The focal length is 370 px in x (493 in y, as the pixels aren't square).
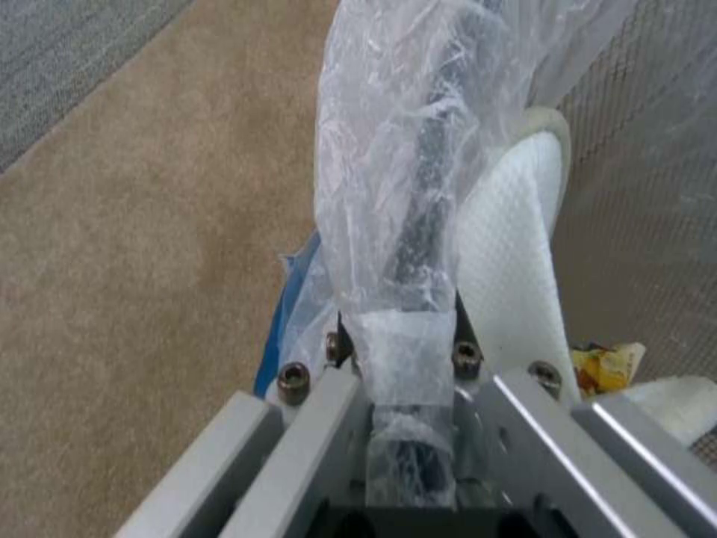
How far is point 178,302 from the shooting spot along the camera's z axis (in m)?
0.397

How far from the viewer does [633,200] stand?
20.7 cm

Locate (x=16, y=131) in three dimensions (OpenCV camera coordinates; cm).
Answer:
(-40.8, -12.2, 43.6)

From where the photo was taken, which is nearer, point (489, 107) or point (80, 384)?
point (489, 107)

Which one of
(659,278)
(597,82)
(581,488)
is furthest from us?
(659,278)

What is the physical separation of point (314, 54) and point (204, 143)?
243 mm

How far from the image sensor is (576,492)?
0.063 m

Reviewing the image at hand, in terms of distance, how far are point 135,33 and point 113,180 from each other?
0.736ft

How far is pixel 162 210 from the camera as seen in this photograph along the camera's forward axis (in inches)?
17.15

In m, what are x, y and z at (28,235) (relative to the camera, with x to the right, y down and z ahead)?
(-0.352, -0.026, 0.388)

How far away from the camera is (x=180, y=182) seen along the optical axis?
1.498 feet

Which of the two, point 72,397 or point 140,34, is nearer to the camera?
point 72,397

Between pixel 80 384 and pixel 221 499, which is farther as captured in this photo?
pixel 80 384

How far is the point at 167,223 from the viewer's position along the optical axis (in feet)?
1.411

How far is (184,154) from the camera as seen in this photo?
0.475 metres

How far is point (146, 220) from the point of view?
1.396 ft

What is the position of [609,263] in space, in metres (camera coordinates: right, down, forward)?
(0.156, -0.002, 0.227)

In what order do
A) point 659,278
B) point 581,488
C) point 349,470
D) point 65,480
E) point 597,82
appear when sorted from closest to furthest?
1. point 581,488
2. point 349,470
3. point 597,82
4. point 659,278
5. point 65,480

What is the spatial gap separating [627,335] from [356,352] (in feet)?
0.733

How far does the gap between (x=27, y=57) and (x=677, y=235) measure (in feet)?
2.335

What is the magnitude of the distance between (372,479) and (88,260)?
16.64 inches

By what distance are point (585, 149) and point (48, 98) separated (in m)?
0.596

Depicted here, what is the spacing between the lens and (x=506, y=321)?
0.153 meters
